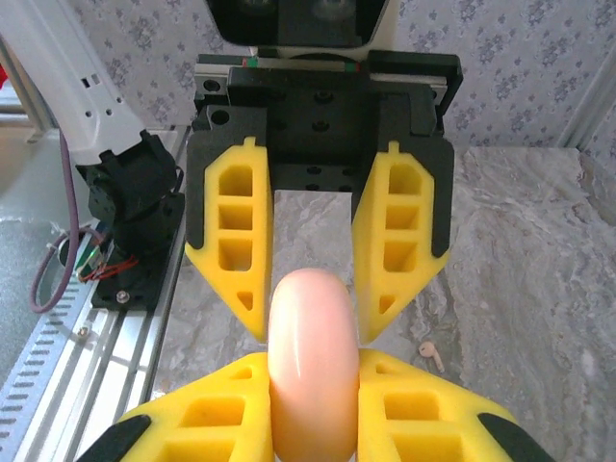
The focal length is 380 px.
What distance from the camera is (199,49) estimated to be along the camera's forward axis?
61.6cm

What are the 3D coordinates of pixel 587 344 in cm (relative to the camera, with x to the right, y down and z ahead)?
(30.9, 12.5, 41.3)

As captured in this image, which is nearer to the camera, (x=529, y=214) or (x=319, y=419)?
(x=319, y=419)

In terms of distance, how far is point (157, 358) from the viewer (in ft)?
1.251

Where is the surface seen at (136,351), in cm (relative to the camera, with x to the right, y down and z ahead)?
(-17.7, 12.3, 38.1)

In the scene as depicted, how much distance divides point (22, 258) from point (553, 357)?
2.059ft

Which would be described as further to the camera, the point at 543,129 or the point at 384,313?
the point at 543,129

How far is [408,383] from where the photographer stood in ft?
0.240

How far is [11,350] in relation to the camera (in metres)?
0.375

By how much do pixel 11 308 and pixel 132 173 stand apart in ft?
0.686

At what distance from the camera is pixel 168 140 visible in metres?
0.672

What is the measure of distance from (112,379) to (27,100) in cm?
52.7

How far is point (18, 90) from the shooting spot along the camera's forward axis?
605mm

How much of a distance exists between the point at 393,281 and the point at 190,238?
0.065 m

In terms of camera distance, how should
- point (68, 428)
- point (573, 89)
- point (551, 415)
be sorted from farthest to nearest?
point (573, 89) → point (551, 415) → point (68, 428)

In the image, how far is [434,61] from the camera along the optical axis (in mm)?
135

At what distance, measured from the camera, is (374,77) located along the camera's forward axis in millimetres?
133
